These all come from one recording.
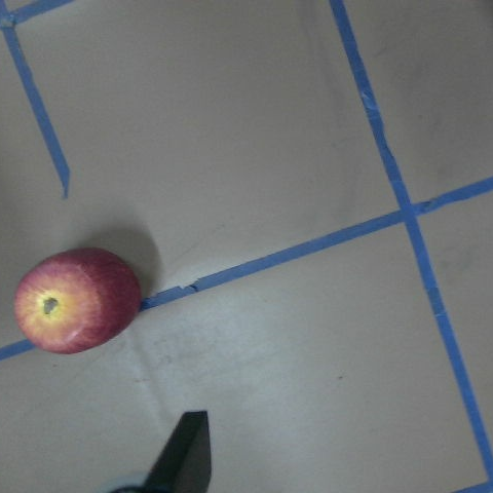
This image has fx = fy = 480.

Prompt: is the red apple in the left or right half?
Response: left

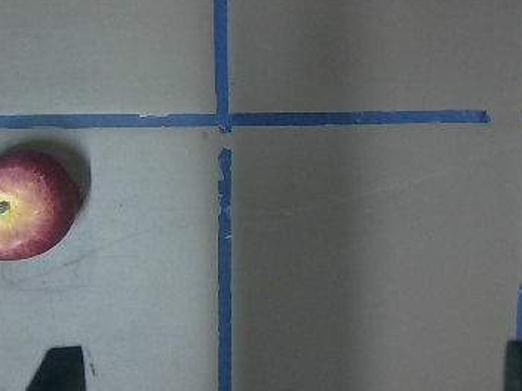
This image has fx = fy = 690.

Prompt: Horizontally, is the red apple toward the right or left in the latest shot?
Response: left

